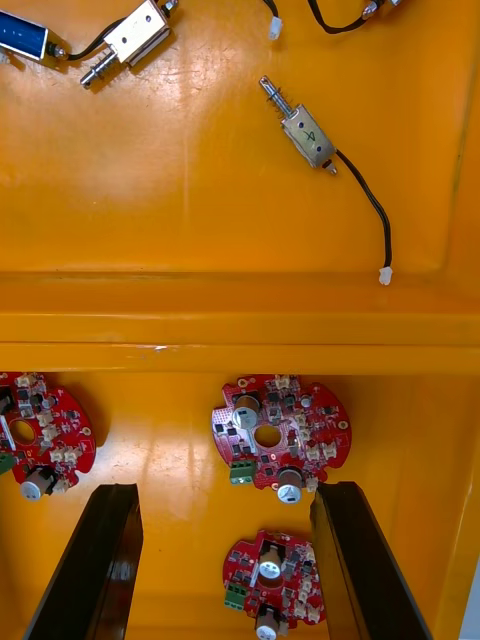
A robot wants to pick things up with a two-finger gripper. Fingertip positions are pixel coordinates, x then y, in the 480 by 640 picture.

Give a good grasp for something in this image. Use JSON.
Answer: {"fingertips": [[271, 152], [324, 103]]}

